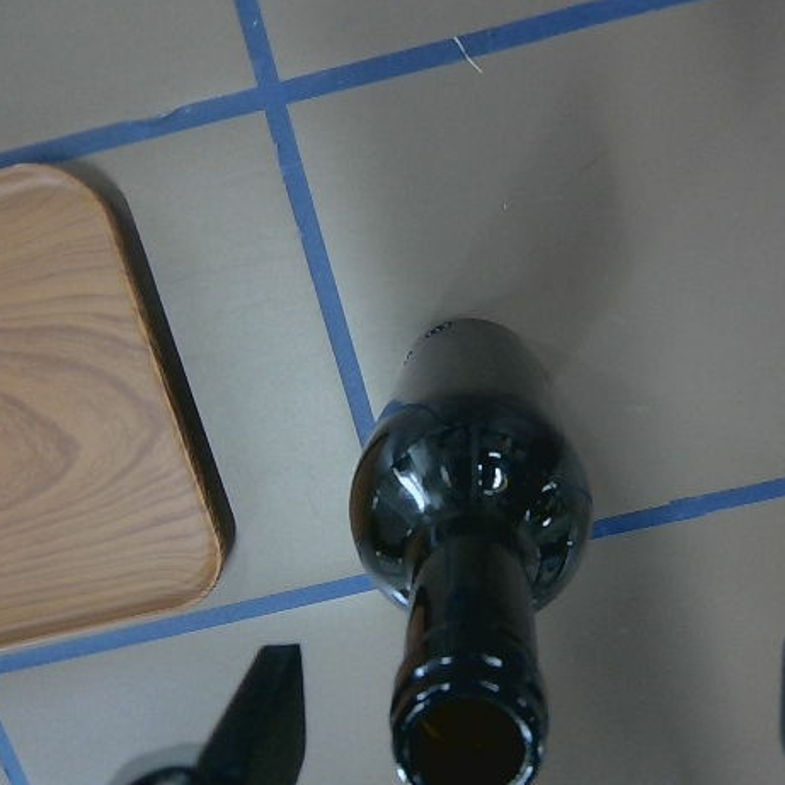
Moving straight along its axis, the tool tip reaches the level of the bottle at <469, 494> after 2 inches.
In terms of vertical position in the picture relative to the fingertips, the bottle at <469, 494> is further up.
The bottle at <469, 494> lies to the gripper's left.
